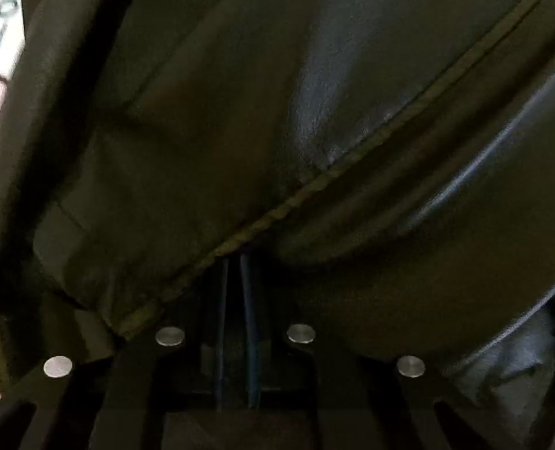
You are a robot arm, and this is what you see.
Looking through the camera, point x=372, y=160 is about 4 in away.
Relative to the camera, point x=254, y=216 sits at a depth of 4 in.
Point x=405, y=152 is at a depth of 4 in.
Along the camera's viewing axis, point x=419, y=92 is 4 in out.
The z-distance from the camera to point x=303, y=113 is 4 in.
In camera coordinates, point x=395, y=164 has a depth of 4 in.
